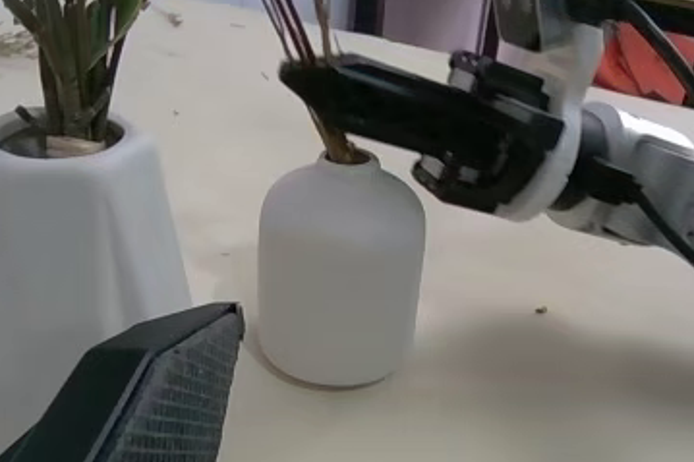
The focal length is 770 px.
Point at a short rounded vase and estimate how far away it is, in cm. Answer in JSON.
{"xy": [337, 271], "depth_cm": 30.8}
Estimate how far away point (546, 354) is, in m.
0.377
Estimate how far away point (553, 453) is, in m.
0.321
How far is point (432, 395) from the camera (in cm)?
34.2
